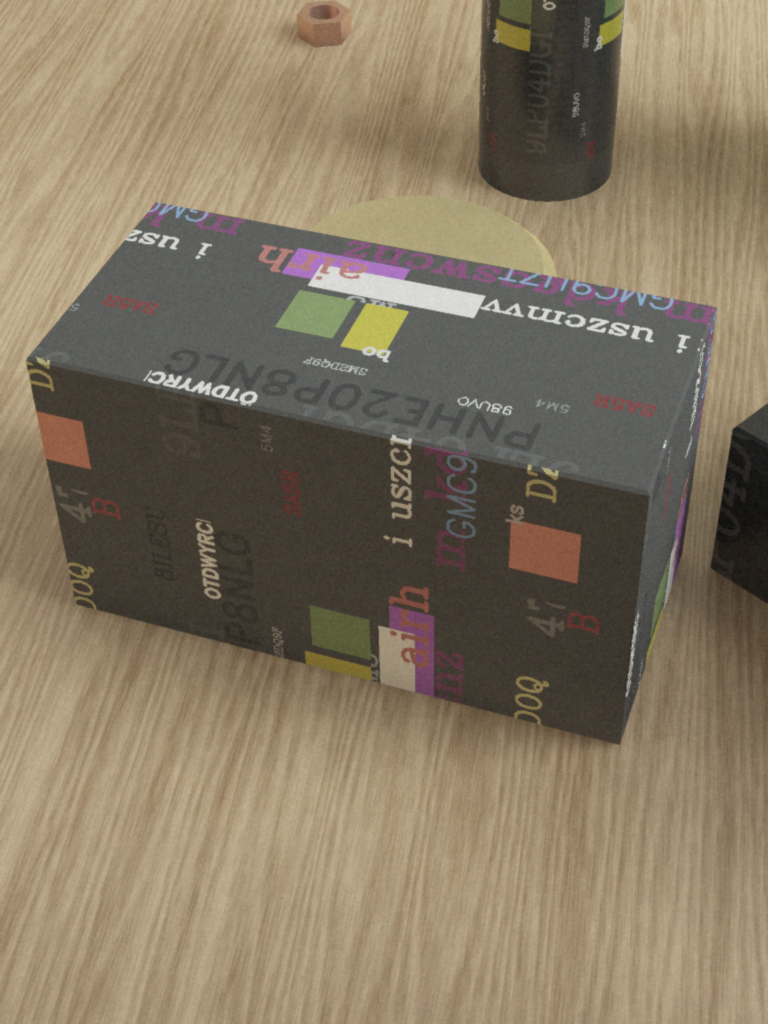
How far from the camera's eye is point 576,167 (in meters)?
0.588

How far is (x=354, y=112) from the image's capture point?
64.3cm

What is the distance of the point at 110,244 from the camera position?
581 mm

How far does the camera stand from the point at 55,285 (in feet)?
1.848

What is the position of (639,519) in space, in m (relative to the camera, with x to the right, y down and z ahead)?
(0.055, 0.002, 0.363)

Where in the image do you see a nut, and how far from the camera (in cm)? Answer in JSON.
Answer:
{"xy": [324, 23], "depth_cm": 67.5}

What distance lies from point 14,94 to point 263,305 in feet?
0.971

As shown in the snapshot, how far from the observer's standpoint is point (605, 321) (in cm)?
40.2

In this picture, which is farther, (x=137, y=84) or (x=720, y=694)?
(x=137, y=84)

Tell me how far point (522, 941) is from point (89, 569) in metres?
0.150

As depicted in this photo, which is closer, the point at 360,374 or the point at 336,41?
the point at 360,374

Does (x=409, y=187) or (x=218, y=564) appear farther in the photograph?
(x=409, y=187)

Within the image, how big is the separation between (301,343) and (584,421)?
71 millimetres

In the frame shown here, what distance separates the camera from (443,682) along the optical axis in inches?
16.61

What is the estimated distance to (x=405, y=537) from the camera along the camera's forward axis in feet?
1.287

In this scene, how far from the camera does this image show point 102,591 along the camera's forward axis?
1.461 feet

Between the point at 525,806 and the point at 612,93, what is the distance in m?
0.281

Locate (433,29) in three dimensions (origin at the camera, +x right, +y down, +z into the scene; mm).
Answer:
(20, -198, 691)
